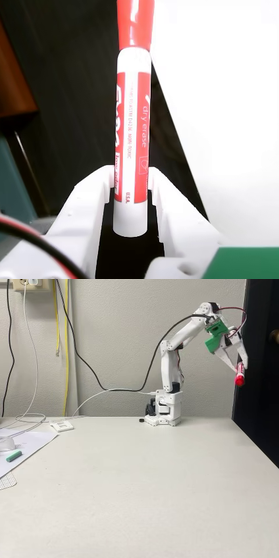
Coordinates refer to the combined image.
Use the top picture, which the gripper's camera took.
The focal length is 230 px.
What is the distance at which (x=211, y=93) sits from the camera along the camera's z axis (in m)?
0.299

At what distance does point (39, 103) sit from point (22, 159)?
50.9cm

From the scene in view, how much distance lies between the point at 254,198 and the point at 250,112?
114 mm

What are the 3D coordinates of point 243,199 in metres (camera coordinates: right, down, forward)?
(0.141, 0.081, 0.312)

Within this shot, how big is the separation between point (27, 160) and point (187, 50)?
1758 mm

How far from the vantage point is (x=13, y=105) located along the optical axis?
5.082ft

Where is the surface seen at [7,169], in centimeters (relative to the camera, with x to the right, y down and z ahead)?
(-101.5, 23.1, 173.5)

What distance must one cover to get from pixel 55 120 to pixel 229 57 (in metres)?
1.414

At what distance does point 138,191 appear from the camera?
0.499ft

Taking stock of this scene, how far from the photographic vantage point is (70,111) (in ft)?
4.715

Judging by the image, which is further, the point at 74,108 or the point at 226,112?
the point at 74,108

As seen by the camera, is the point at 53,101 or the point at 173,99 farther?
the point at 53,101

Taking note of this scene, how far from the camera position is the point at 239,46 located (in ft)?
0.892

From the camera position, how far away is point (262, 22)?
255mm

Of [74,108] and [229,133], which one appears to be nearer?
[229,133]

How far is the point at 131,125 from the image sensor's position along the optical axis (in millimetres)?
147

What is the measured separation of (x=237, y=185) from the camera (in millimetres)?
311
